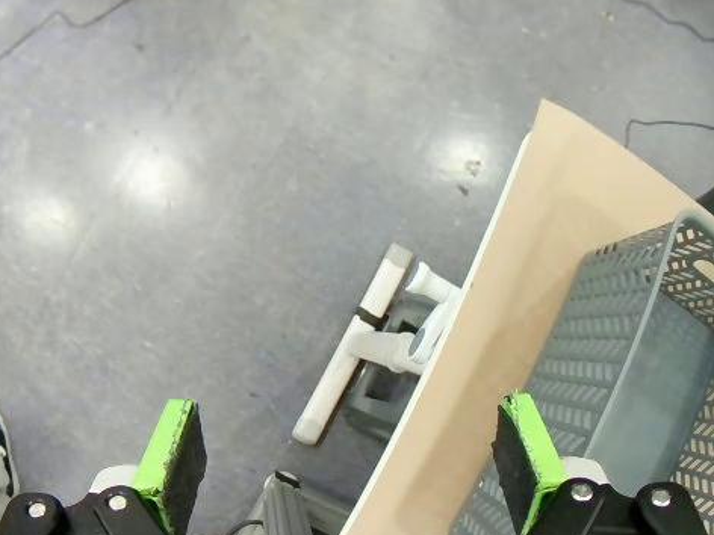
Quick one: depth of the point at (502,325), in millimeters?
432 mm

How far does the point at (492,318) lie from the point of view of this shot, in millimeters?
431 mm

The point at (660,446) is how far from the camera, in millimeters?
452 mm

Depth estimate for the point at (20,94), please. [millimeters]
1176 mm

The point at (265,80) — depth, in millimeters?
1289 mm

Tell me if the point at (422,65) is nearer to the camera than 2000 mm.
yes

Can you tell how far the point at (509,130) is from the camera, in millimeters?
1398 mm

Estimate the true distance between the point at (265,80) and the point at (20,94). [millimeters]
652 mm

